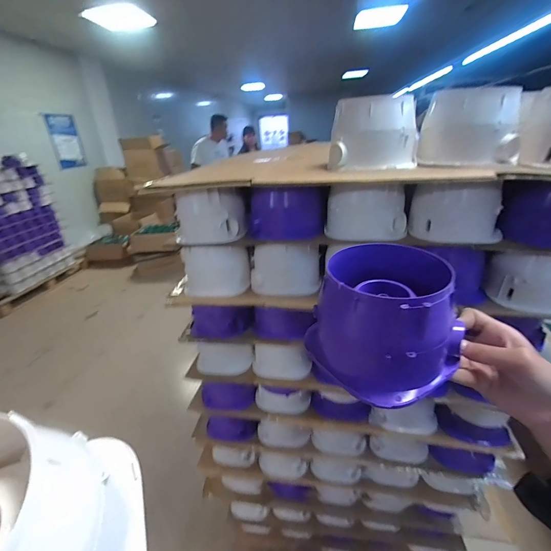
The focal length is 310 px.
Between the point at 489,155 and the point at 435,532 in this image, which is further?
the point at 435,532

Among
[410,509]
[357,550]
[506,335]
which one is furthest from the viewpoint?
[357,550]

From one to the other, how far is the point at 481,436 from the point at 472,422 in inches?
2.37

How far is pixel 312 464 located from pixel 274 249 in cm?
61.0

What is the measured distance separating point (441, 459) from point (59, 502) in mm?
804

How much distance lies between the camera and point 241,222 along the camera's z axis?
571mm

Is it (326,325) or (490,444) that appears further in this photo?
(490,444)

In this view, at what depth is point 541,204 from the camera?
497 mm

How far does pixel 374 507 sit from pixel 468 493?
0.277 meters

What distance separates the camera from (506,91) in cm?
41.4

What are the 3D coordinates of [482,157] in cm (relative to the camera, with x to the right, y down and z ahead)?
(30.2, -17.2, 44.7)

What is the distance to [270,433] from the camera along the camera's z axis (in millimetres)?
779

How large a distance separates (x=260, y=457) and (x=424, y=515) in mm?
508

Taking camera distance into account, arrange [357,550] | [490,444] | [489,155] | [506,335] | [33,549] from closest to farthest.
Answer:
[33,549], [506,335], [489,155], [490,444], [357,550]

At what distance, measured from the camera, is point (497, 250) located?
478 mm

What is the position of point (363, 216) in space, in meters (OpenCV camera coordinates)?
(0.146, -0.098, 0.506)

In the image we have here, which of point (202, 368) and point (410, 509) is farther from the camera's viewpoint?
point (410, 509)

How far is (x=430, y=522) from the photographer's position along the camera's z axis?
2.930ft

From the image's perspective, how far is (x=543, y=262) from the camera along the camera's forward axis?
0.468 m

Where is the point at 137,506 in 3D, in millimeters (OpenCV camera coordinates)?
(-95, 159, 210)

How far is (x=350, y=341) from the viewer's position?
298 millimetres

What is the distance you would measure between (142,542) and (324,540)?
3.823ft

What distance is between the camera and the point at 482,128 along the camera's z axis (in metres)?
0.434
